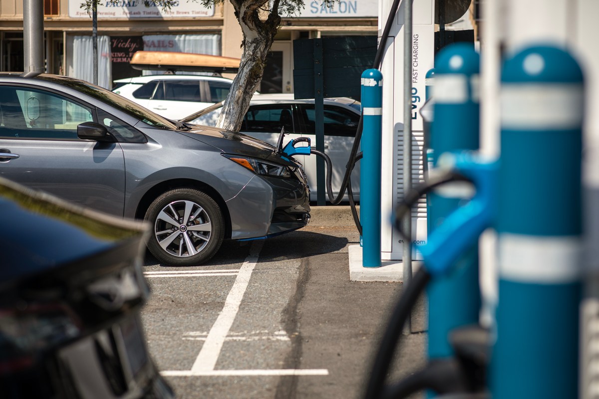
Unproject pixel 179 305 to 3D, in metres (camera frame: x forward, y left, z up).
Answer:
(5.12, 0.87, -0.77)

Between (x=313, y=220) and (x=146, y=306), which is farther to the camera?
(x=313, y=220)

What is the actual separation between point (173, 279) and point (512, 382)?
4.71 meters

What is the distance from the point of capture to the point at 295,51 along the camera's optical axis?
841 cm

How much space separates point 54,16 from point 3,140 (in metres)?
14.9

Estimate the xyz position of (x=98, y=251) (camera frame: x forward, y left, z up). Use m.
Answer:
(1.96, 0.56, -0.14)

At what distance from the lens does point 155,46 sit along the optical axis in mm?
19609

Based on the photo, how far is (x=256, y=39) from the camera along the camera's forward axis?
349 inches

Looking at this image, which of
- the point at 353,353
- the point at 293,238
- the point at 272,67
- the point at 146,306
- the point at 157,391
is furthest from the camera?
the point at 272,67

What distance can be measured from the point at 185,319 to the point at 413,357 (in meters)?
1.62

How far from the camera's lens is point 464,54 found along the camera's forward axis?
2164mm

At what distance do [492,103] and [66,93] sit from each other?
501 cm

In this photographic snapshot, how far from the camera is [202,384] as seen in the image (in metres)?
3.59

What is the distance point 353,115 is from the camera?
953cm

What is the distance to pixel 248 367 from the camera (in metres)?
3.84

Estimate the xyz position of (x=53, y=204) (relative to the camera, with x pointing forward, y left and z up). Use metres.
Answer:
(2.54, 0.88, -0.02)

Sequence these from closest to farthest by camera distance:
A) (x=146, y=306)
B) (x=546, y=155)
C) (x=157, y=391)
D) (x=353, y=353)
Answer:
(x=546, y=155) → (x=157, y=391) → (x=353, y=353) → (x=146, y=306)

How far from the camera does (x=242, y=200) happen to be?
6.29 meters

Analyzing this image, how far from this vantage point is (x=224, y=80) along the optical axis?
12.1 meters

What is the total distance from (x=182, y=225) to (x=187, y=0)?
14132mm

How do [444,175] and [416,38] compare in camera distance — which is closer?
[444,175]

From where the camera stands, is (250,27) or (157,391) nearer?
(157,391)

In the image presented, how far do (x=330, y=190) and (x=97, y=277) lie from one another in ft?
16.5
